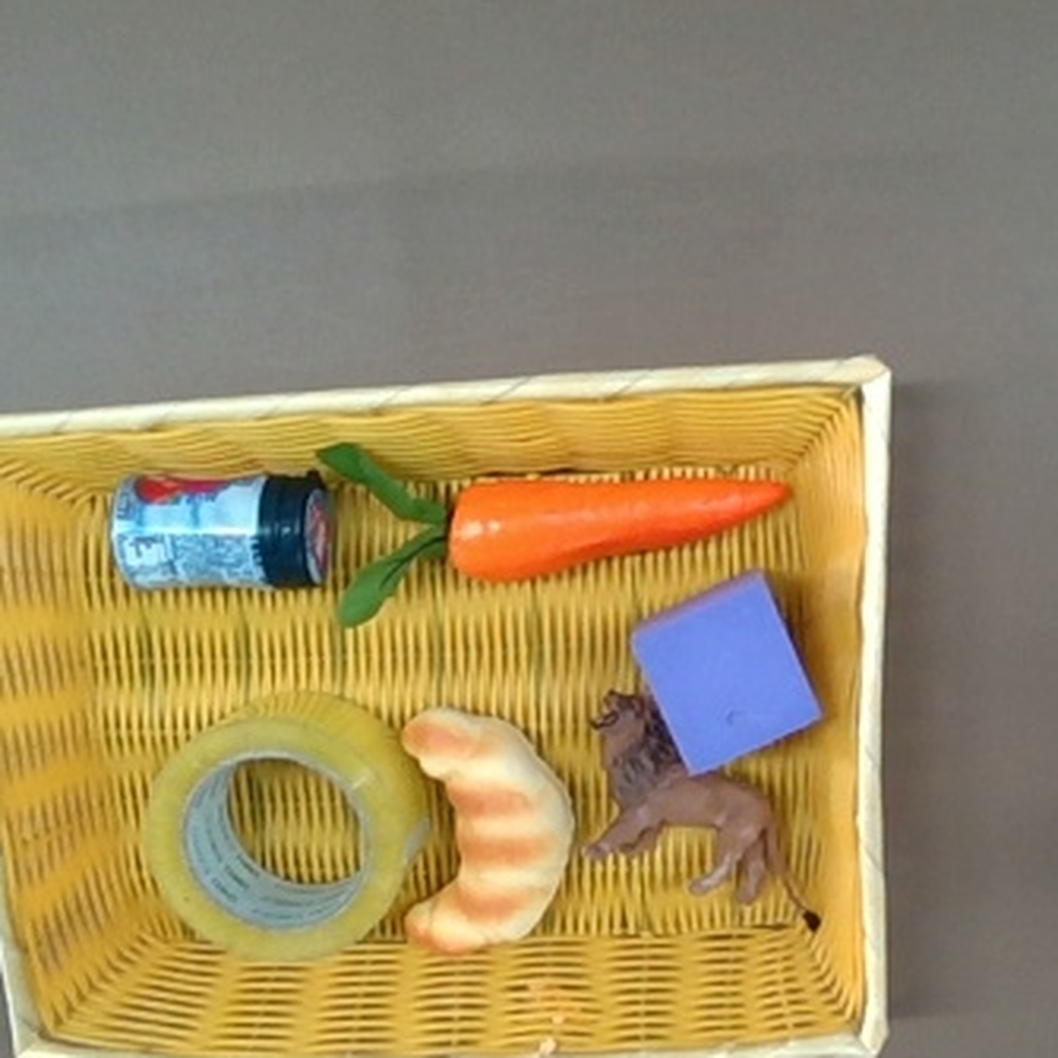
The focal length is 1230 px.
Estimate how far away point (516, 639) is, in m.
0.552
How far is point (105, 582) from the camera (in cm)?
54.9
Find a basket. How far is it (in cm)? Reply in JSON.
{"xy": [80, 677], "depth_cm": 55.6}
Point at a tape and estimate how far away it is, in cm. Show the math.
Position in the image: (241, 907)
Opposite edges: (190, 926), (386, 729)
Size in the image = sqrt((386 - 190)^2 + (926 - 729)^2) = 278 px
True size ≈ 12.0 cm
Distance from the camera = focal length * true size / size in the image = 1230 * 12.0 / 278 = 53.1 cm
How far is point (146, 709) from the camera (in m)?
0.563
